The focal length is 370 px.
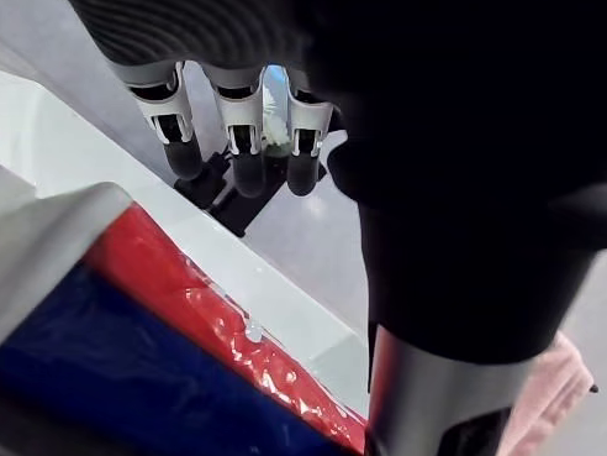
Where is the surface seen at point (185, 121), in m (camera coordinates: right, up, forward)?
(-0.049, 0.044, 0.160)

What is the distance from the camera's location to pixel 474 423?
0.243ft

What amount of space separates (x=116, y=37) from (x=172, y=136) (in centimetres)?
8.7

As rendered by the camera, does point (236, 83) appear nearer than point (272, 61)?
No

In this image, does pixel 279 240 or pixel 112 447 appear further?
pixel 279 240

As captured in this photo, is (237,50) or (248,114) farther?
(248,114)

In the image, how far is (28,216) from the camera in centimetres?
9.1

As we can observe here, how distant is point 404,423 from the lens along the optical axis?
80 millimetres

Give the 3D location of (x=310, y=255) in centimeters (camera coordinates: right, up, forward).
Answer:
(1.1, -4.1, 55.0)

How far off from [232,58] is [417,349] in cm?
6.6

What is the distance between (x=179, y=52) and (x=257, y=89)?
0.284 ft

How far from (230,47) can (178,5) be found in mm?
10

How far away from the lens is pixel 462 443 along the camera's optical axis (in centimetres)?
7.7

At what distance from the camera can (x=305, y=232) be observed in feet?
1.77

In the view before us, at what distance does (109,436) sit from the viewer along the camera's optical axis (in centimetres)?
9.5

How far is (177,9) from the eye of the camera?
0.06 meters

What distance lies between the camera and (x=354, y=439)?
4.21 inches
